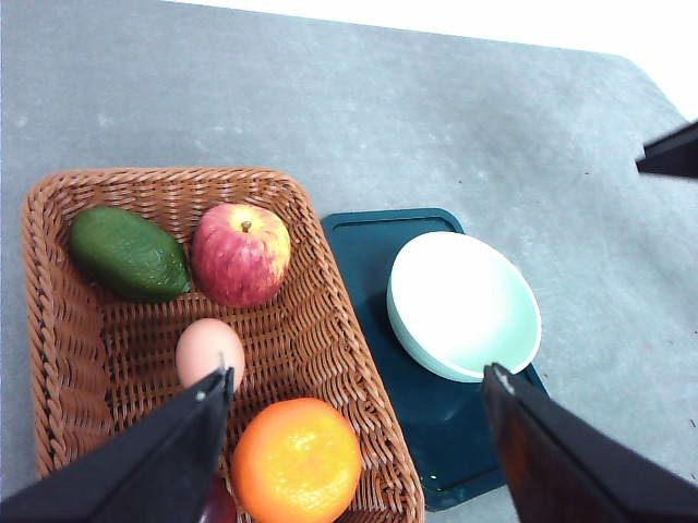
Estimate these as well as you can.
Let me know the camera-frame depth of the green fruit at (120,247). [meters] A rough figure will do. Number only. 0.33
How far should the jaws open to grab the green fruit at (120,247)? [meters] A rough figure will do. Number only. 0.05
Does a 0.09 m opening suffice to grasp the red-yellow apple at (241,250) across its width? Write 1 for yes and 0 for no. 1
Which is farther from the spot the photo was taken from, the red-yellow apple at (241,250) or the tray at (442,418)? tray
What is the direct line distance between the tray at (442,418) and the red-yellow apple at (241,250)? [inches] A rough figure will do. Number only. 8
